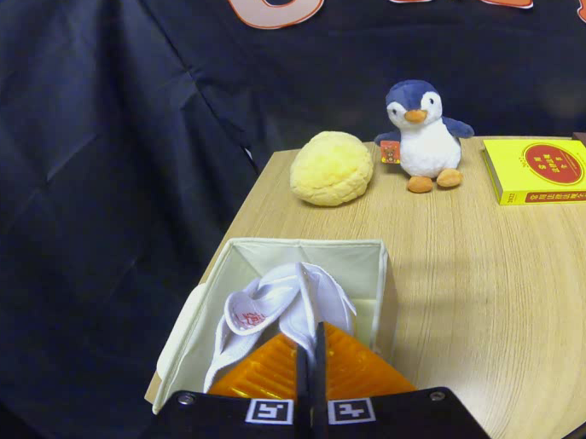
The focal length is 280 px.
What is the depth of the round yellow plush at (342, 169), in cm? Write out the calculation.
Actual span ≈ 15.8 cm
Edge pixels: (290, 169), (374, 169)
Span in pixels = 374 - 290 = 84 px
Distance from the camera = focal length × actual span / span in pixels = 280 × 15.8 / 84 = 52.7 cm
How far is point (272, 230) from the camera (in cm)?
58.7
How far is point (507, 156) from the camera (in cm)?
45.8
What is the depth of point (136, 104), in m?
0.70
